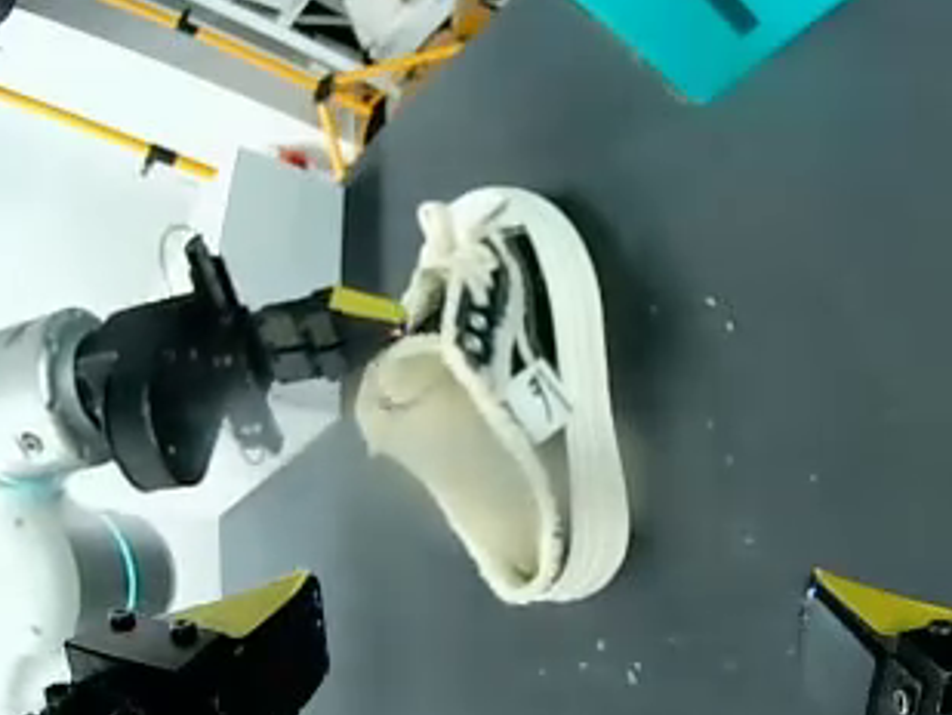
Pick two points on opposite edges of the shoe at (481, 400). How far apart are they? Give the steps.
Actual size ≈ 13.8 cm
Edges: (359, 417), (609, 383)
Size in the image = √((609 - 359)² + (417 - 383)²) = 252 px
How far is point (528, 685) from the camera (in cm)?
34.5
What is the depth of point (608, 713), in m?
0.304
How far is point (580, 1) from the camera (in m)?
0.285
